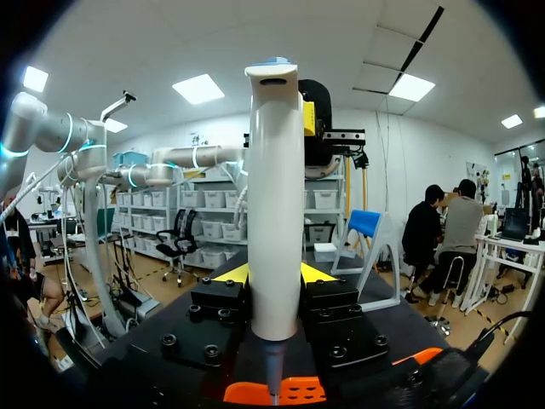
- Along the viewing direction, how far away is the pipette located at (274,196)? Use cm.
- Approximately 9.8cm.
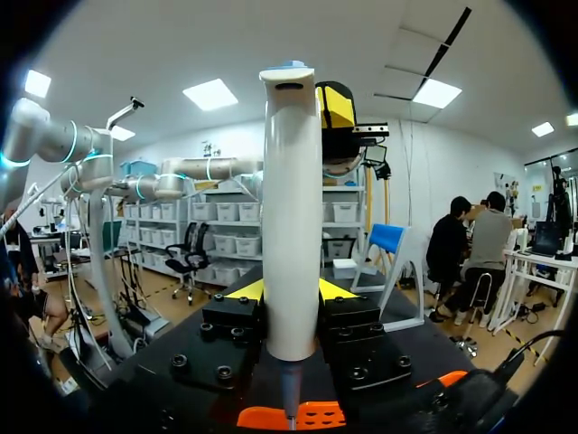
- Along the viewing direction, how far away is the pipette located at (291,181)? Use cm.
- Approximately 9.3cm.
